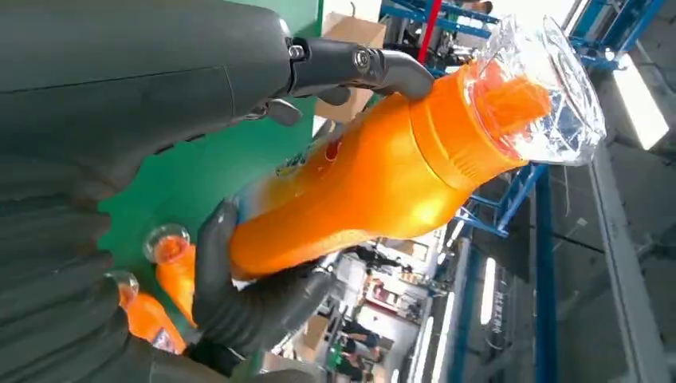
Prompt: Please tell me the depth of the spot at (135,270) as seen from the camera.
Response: 16.4in

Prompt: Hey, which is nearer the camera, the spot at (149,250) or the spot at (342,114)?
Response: the spot at (149,250)

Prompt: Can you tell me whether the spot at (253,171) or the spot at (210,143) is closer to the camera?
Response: the spot at (210,143)

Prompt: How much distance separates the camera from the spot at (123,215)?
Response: 14.6in

